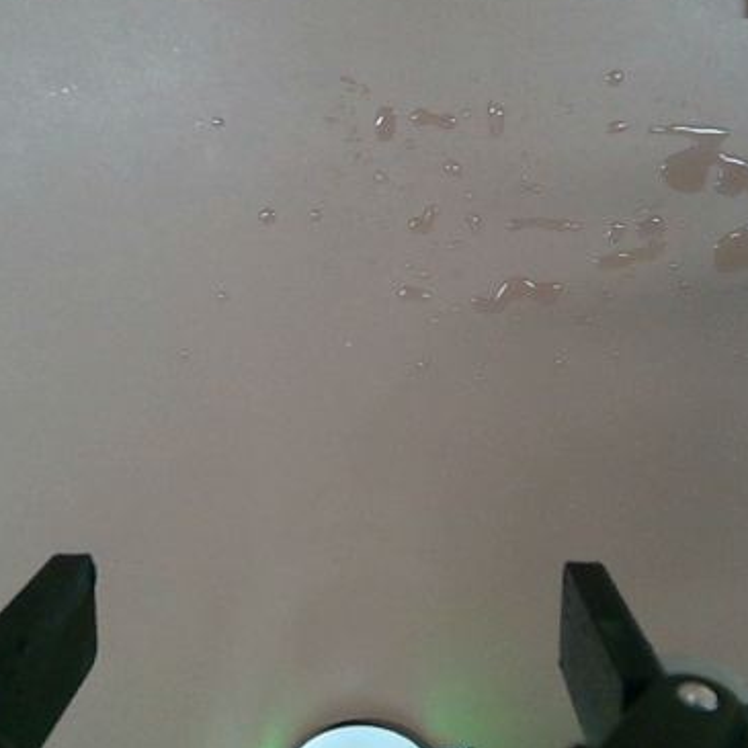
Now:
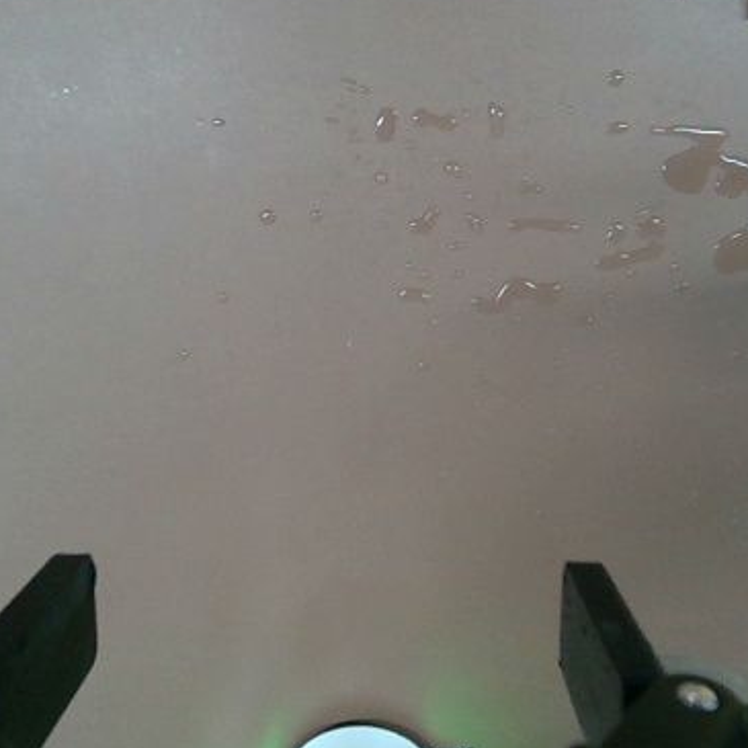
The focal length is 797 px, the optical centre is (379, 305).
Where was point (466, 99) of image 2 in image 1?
[465, 98]
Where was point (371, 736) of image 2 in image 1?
[371, 736]
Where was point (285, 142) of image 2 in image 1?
[284, 141]
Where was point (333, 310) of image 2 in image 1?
[332, 310]
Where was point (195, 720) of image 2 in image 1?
[195, 720]
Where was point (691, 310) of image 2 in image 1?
[691, 309]
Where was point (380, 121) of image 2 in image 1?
[379, 121]
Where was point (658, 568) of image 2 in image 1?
[658, 568]
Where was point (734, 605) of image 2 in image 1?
[734, 605]
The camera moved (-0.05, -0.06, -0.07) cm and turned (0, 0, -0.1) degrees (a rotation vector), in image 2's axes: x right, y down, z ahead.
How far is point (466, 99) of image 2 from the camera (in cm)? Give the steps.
In image 1: (465, 98)
Lens distortion: small
Corrected for the turn = (465, 98) rotated by (0, 0, 0.1) degrees = (465, 98)
Disparity in x = 465 - 466 = -1 px, too small to triangulate
Estimated depth ≈ 59.7 cm
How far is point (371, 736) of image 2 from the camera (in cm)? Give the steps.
In image 1: (371, 736)
Lens distortion: small
Corrected for the turn = (371, 736) rotated by (0, 0, 0.1) degrees = (370, 736)
Disparity in x = 370 - 371 = -1 px, too small to triangulate
Estimated depth ≈ 71.4 cm
